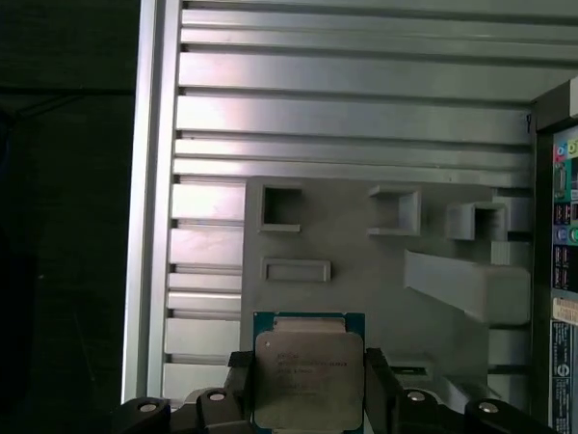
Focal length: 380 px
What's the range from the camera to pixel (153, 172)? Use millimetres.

345 mm

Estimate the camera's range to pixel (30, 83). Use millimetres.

1191 mm

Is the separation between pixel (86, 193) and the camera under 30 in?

Nope

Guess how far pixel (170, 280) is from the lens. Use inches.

13.4 in

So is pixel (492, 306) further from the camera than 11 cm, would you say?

Yep

